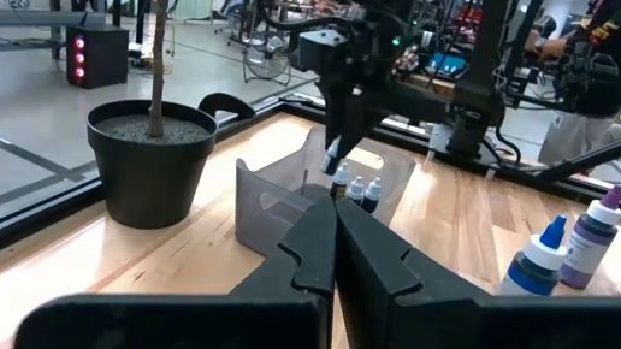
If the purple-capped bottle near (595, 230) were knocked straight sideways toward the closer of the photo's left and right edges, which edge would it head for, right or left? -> right
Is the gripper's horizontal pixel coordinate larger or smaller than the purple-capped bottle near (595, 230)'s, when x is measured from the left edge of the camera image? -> smaller
